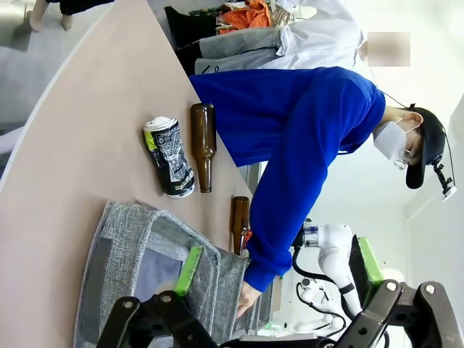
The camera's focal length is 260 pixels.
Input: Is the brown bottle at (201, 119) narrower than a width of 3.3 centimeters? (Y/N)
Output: N
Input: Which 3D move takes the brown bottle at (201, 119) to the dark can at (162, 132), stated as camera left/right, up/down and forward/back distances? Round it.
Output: left by 4 centimeters, down by 5 centimeters and back by 16 centimeters
